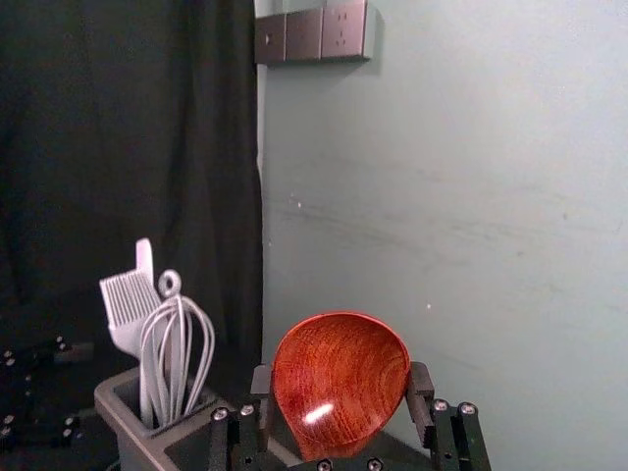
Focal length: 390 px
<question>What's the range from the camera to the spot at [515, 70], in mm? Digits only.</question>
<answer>567</answer>
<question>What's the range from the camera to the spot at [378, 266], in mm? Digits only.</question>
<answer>773</answer>
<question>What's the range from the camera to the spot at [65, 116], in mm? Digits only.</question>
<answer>657</answer>
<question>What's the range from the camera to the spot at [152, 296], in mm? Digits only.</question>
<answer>265</answer>
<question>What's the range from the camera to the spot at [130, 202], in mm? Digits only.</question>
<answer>772</answer>
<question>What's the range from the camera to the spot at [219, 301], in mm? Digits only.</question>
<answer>954</answer>
